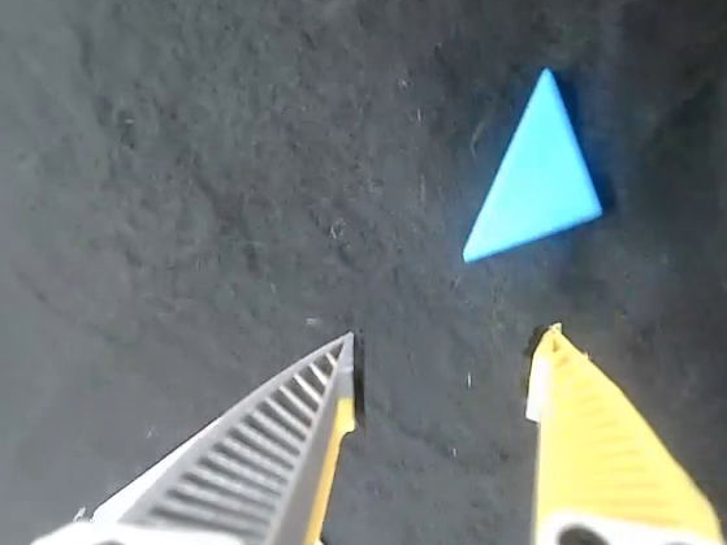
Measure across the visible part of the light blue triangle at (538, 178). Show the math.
True span ≈ 2.7 cm
Edges: (501, 162), (601, 206)
Apparent span = sqrt((601 - 501)^2 + (206 - 162)^2) = 109 px
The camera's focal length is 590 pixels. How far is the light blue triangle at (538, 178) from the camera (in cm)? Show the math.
Depth = focal length * true span / apparent span = 590 * 2.7 / 109 = 14.6 cm
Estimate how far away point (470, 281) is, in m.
0.17
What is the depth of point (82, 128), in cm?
20.4
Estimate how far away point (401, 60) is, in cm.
15.5
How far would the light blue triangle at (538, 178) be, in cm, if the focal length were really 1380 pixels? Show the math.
Depth = focal length * true span / apparent span = 1380 * 2.7 / 109 = 34.2 cm
